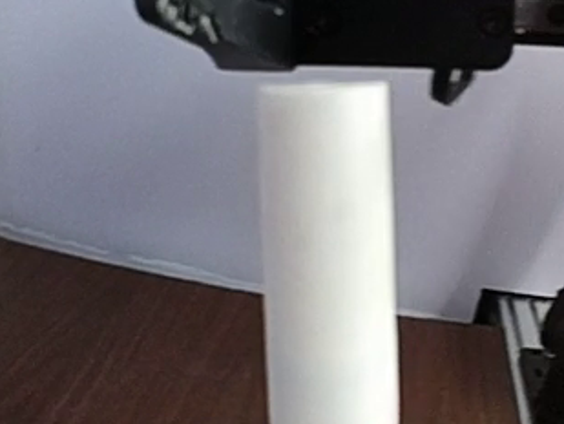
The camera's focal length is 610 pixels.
1. whats closer to the camera point (533, 39) or point (349, 333)
Point (349, 333).
2. Does point (420, 196) or point (314, 296) sit farther from the camera?
Point (420, 196).
3. From where this photo was taken, how far away is point (342, 397), in millimeters?
68 millimeters.
4. In this photo, does point (541, 262) lie less than 500 millimeters from the point the shot was taken from? Answer yes or no.
No.
5. Distance of point (314, 296) relative to point (342, 397), in millimeters?
13 millimeters.
6. How much distance lies between point (349, 333) and point (311, 52), point to point, in millimeters?
92 millimeters.
